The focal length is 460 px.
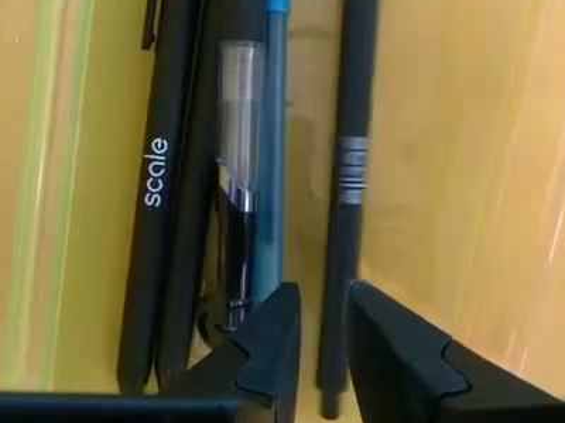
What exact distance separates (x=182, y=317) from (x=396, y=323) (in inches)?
2.61

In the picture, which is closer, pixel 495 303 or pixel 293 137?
pixel 293 137

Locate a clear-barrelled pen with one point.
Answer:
(238, 133)

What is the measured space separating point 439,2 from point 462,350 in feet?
0.360

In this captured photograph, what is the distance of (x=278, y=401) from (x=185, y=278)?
0.221 feet

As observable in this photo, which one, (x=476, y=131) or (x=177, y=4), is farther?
(x=476, y=131)

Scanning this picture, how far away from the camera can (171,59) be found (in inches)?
4.60

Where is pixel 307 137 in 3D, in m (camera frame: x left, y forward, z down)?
(-0.007, 0.135, -0.022)

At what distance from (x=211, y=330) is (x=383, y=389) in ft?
0.208

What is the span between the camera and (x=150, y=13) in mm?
118

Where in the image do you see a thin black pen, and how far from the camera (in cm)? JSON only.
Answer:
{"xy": [346, 189], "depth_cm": 13.1}

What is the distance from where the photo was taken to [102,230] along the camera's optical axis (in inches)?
4.90

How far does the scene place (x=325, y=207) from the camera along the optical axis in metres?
0.137

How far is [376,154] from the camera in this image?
140 millimetres

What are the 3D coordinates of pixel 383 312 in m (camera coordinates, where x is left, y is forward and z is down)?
(-0.019, 0.086, 0.019)

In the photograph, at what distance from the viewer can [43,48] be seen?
0.389 feet

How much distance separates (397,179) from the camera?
14.3cm

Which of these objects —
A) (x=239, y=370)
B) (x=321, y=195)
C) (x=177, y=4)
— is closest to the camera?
(x=239, y=370)

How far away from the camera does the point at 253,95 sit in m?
0.118
